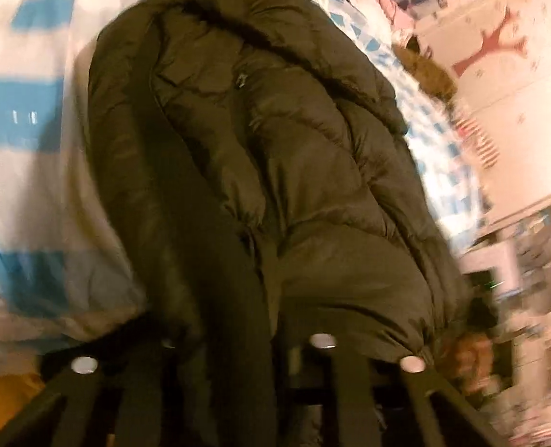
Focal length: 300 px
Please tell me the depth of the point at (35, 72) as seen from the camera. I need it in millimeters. 119 mm.
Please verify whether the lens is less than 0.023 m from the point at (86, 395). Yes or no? No.
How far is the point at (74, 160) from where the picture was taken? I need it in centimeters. 13.1 cm.
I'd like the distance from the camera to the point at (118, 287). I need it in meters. 0.150 m.
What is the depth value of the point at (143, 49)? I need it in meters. 0.163 m.
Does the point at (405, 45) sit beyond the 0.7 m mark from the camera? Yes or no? Yes.
